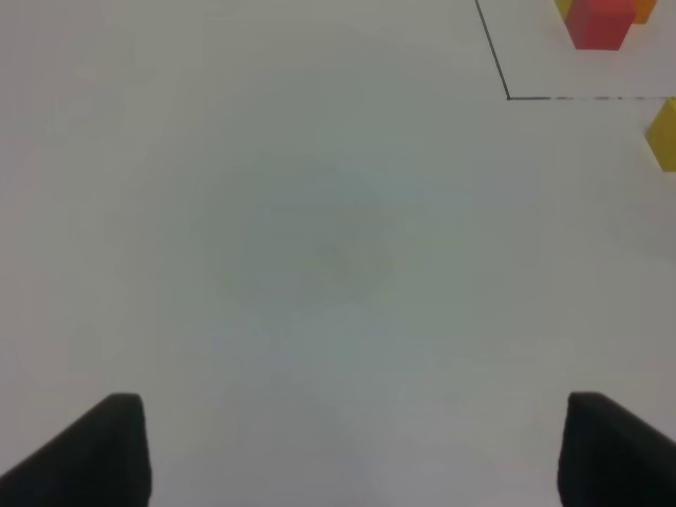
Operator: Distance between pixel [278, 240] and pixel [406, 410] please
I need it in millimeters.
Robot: 136
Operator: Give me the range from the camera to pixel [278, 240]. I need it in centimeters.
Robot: 41.1
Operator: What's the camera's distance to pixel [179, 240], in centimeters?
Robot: 40.6
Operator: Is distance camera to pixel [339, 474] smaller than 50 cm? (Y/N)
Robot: Y.
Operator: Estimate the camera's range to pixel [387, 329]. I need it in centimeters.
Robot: 37.8
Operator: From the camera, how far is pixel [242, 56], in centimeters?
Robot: 51.4
